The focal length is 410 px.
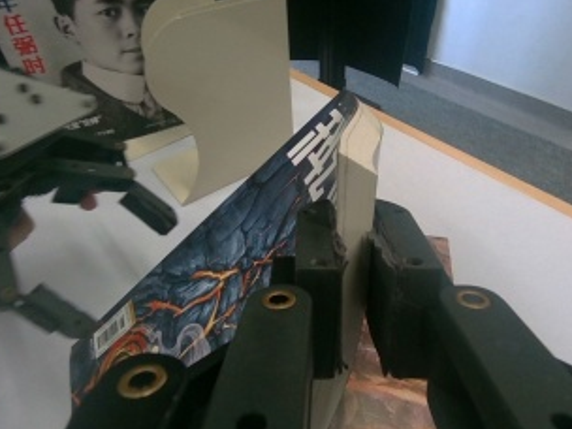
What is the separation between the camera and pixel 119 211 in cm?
40.9

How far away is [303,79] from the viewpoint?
61.3 cm

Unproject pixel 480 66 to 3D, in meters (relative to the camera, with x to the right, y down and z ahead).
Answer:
(0.855, -0.649, 1.727)

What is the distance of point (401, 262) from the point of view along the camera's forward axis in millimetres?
75

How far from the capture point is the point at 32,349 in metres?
0.308

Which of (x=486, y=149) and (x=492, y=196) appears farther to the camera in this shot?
(x=486, y=149)

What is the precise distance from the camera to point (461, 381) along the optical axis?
60 millimetres

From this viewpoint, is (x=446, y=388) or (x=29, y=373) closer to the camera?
(x=446, y=388)

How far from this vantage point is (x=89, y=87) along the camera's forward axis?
47.1 centimetres

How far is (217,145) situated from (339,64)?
1378mm

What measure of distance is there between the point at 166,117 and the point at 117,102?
0.057m

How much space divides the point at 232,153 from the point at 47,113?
0.202 metres

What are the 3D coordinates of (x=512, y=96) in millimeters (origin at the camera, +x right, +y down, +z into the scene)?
(968, -502, 1670)

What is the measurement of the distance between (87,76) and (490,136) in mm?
1531

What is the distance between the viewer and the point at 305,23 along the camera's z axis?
57.74 inches

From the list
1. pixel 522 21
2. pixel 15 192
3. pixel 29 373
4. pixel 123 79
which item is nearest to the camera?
pixel 15 192

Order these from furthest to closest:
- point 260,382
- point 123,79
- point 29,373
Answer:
point 123,79, point 29,373, point 260,382

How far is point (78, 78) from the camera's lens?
462 millimetres

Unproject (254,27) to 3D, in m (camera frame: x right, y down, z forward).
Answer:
(-0.026, -0.158, 0.344)

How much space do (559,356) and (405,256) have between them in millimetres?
269

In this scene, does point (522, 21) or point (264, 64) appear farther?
point (522, 21)

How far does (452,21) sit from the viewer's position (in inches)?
67.65

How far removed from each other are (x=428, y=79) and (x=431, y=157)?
171.4cm
